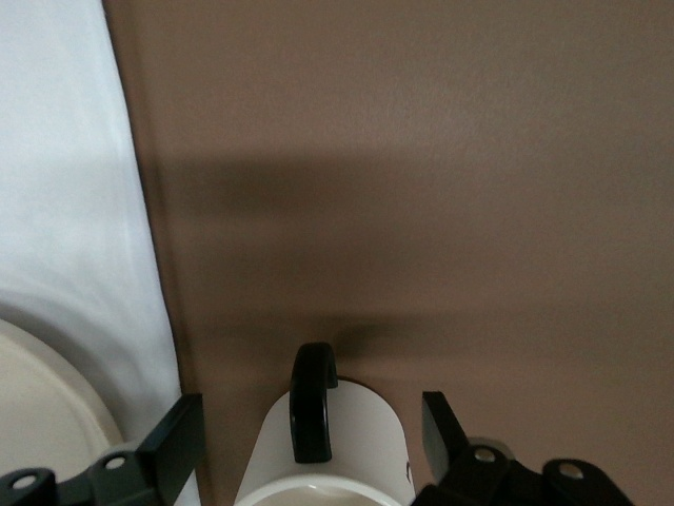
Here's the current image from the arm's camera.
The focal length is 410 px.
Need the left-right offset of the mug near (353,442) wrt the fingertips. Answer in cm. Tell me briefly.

1.8 cm right, approximately.

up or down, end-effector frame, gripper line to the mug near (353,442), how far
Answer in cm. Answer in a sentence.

Moving 3.2 cm down aligns it.

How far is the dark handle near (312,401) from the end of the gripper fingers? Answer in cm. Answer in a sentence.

I'd put it at 0.7 cm.

